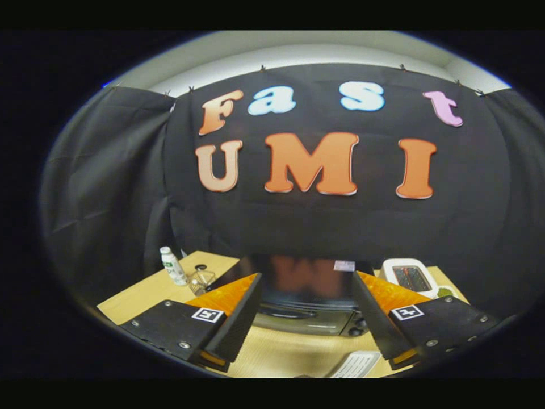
depth from camera for point [313, 230]
Give it in inches. Digits only. 31.4
How far does point [424, 220] sit from point [343, 284] (inches)? Digits only. 22.2
Depth to point [424, 220], please. Give it in inches. Digits only. 23.3
Let me know the depth of point [456, 176]. Give it in inches. Digits only. 19.3
Guess how far point [343, 284] is from the lens. Give it in inches. Digits only. 13.8
